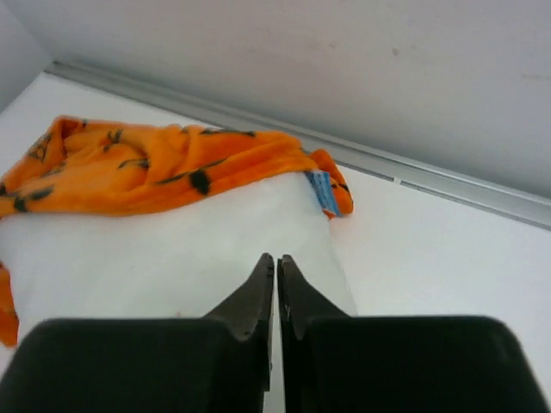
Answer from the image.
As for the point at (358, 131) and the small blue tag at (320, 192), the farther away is the point at (358, 131).
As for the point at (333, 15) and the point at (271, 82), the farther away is the point at (271, 82).
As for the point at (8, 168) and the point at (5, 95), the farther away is the point at (5, 95).
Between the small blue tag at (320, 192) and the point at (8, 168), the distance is 55.0 cm.
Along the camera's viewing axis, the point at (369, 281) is 40.2 cm out.
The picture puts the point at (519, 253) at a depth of 40.0 cm.
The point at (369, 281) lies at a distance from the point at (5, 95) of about 81.9 cm.
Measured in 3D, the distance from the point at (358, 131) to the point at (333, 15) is 17.6 cm.
